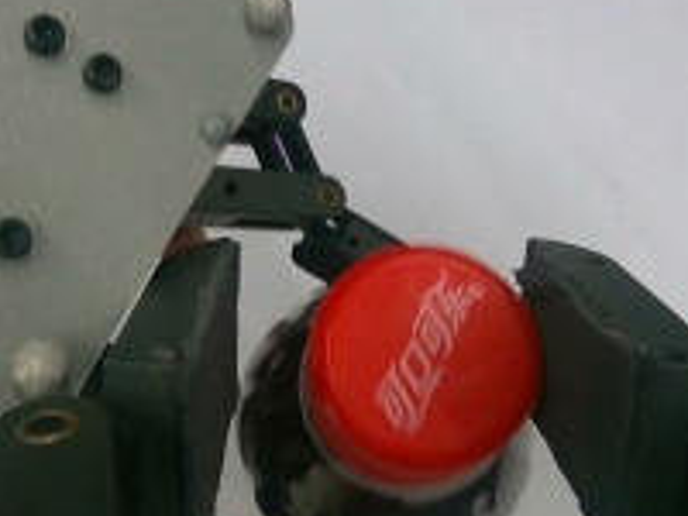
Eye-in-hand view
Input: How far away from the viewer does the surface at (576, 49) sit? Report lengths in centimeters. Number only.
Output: 35.7
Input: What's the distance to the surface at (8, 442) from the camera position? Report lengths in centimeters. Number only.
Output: 7.8
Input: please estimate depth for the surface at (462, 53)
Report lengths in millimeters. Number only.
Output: 355
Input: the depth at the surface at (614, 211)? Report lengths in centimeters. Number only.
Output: 33.3
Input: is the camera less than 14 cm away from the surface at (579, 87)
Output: no
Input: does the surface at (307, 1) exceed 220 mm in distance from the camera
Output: yes
